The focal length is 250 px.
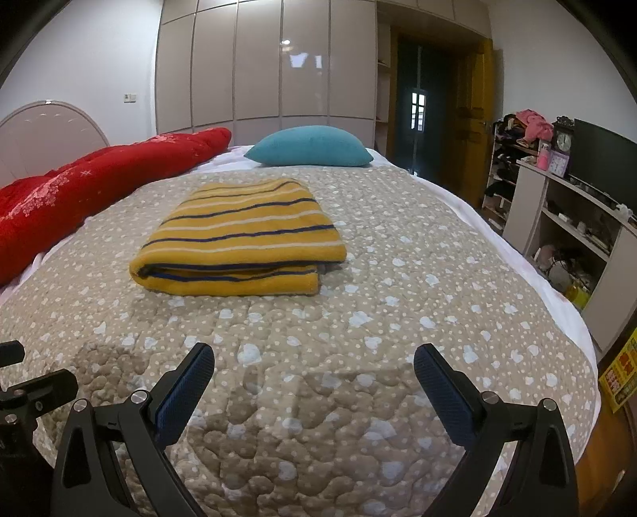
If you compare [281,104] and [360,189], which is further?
[281,104]

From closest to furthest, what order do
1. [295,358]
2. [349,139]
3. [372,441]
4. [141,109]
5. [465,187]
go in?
[372,441]
[295,358]
[349,139]
[141,109]
[465,187]

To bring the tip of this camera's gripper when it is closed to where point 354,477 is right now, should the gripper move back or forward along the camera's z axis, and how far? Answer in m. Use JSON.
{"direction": "back", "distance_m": 0.029}

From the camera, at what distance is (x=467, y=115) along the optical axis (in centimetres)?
190.5

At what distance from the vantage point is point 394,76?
1979 mm

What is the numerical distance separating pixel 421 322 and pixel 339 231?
0.593 ft

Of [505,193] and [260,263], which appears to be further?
[505,193]

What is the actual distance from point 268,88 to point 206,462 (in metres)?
2.340

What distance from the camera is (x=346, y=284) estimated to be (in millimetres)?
235

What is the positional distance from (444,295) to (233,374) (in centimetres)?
20.0

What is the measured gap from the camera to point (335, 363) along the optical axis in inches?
6.41

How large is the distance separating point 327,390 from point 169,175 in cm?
90.2

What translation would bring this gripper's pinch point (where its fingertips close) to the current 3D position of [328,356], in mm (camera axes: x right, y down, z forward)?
(9, 23, 39)

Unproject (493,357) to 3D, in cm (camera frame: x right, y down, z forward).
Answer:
(15.0, 7.0, 15.5)

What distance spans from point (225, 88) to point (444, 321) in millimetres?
2394

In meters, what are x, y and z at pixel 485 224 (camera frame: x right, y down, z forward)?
(0.316, -0.092, 0.365)

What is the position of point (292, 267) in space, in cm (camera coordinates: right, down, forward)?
(-2.0, -0.6, 22.5)

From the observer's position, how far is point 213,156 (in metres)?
1.032

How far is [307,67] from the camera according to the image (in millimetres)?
1553

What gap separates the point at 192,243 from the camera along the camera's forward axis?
219mm

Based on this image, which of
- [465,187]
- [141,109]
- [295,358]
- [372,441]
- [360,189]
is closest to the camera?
[372,441]

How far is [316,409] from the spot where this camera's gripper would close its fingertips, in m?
0.048

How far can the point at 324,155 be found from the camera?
73.9 cm

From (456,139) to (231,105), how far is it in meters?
2.488

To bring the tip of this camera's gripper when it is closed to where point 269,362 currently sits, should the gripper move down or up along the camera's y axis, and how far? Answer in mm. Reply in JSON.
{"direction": "down", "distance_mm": 25}

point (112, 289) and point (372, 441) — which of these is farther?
point (112, 289)

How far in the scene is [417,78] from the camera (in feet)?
7.170
